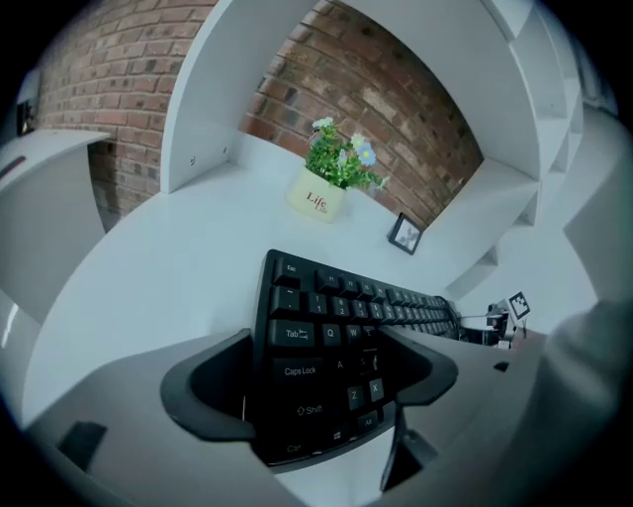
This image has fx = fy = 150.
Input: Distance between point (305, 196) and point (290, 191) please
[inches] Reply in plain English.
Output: About 1.6 inches apart.
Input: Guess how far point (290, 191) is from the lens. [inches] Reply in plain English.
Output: 11.1 inches, roughly.
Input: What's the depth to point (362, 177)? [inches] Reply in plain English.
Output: Looks like 10.2 inches.
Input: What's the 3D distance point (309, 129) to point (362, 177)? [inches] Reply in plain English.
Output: Around 9.4 inches.
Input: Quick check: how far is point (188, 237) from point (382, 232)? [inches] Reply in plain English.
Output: That's roughly 20.3 inches.
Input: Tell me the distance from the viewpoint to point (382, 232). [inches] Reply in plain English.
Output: Roughly 19.3 inches from the viewpoint.
